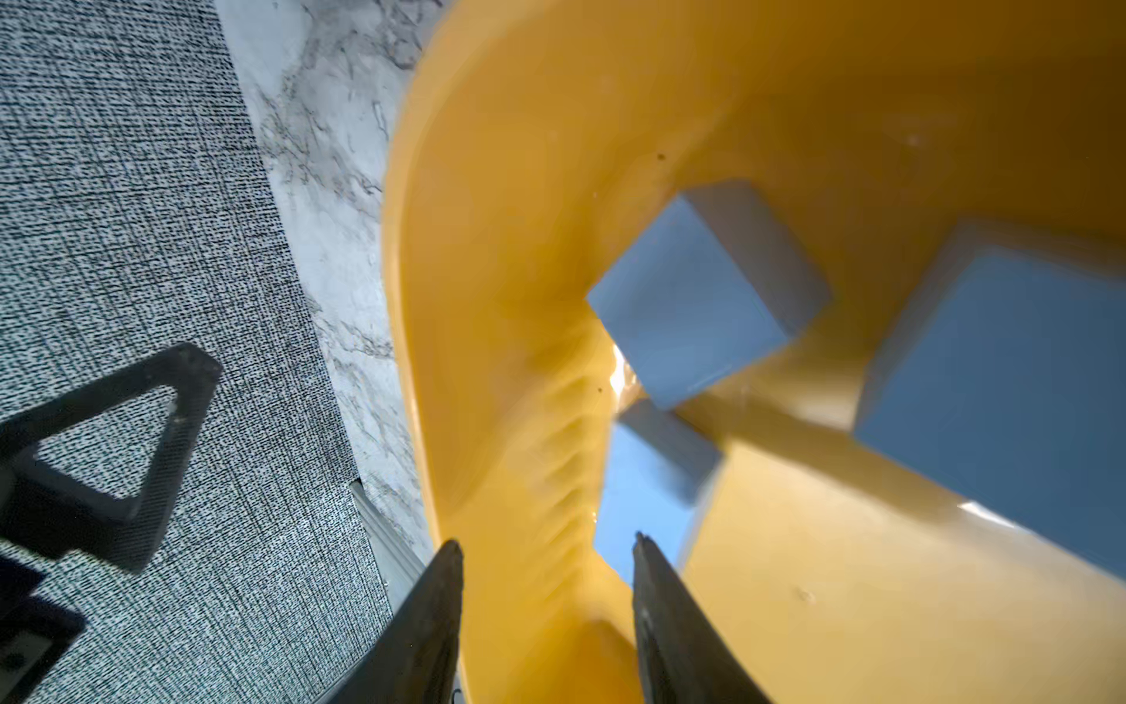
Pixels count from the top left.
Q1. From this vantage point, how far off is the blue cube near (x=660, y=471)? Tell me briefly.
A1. The camera is 106 millimetres from the blue cube near (x=660, y=471).

